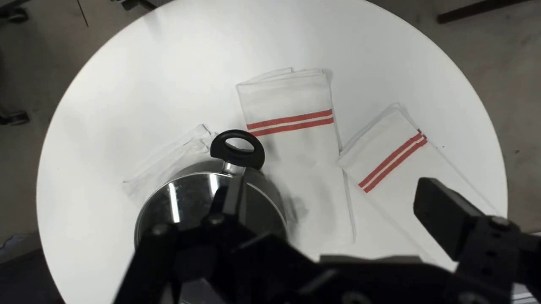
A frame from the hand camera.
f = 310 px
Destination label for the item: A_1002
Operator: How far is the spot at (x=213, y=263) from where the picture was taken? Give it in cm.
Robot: 11.3 cm.
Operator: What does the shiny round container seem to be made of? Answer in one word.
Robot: Metal
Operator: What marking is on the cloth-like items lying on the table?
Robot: They have a pair of parallel red stripes running across them.
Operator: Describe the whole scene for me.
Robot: A round white table is seen from above, with a shiny metal pot-like container and some white, cloth-like items lying on it. Dark gripper parts reach in from the bottom of the view, and a grey floor shows around the table.
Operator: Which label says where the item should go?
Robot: A_1002
